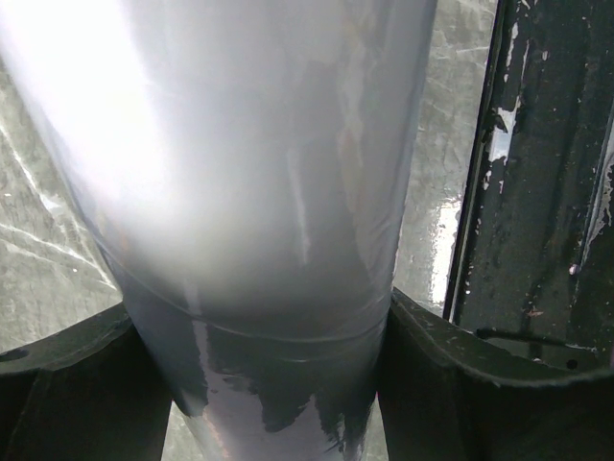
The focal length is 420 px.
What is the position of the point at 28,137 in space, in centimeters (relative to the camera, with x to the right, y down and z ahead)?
(-18.3, -6.1, 26.6)

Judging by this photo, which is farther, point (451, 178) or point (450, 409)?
point (451, 178)

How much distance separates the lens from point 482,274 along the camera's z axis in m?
0.253

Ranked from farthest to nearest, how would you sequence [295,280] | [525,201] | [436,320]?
[525,201] → [436,320] → [295,280]

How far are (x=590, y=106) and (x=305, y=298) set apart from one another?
24.3 cm

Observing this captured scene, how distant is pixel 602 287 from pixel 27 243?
1.202 ft

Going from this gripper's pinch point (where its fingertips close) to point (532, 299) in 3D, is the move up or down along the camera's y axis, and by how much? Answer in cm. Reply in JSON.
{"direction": "down", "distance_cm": 2.3}

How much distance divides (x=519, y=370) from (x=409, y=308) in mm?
40

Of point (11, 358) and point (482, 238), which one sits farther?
point (482, 238)

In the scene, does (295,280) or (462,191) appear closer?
(295,280)

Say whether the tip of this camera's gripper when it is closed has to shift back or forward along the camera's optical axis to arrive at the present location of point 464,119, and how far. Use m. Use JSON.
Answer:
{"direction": "forward", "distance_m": 0.095}

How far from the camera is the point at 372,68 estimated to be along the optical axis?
0.175 feet

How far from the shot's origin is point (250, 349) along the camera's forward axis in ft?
0.245

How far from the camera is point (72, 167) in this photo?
0.060m

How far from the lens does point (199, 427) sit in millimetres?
104

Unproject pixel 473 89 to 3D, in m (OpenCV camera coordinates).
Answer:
(0.096, -0.081, 0.241)

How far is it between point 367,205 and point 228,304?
2.8 cm

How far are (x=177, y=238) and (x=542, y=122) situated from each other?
24.4 centimetres

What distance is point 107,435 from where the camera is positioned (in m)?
0.082

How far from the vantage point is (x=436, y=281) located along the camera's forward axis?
25.7 centimetres

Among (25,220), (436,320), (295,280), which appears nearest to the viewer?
(295,280)

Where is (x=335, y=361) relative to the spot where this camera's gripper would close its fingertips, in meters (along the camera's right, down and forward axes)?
(0.016, 0.008, -0.065)

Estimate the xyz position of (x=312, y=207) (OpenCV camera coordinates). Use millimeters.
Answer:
(1, -3, 61)

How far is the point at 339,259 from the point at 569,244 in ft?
0.758

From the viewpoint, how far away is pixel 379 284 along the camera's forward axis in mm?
83

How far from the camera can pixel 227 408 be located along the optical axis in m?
0.087

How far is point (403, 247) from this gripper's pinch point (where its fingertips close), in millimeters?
128
